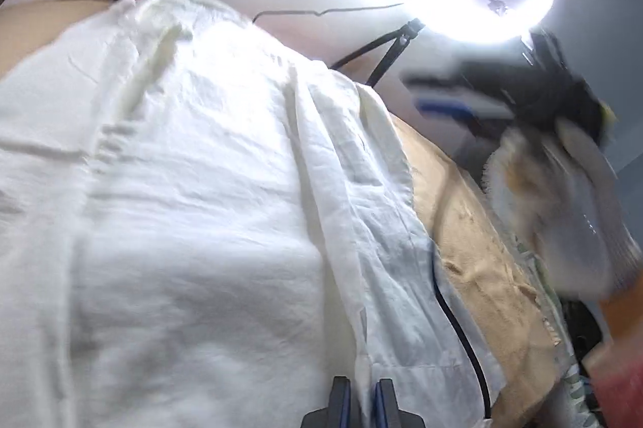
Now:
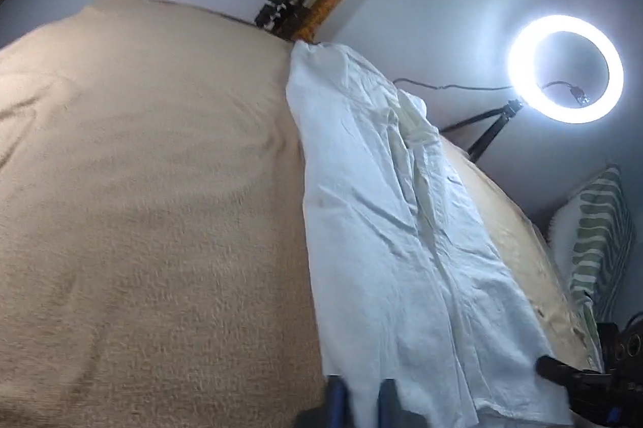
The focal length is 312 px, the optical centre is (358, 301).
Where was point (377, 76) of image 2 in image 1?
[223, 12]
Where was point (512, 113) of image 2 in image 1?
[412, 34]
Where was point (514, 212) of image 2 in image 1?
[426, 150]
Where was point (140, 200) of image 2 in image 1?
out of view
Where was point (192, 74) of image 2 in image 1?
out of view
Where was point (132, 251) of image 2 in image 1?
out of view
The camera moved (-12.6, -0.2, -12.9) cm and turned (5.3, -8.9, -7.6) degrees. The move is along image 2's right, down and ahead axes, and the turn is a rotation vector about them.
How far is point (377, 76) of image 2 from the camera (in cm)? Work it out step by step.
Same point in image 1: (223, 12)
Lens distortion: too large to triangulate
Estimated depth: about 45.2 cm
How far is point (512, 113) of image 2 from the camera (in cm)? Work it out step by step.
Same point in image 1: (412, 34)
Lens distortion: too large to triangulate
Estimated depth: about 55.0 cm
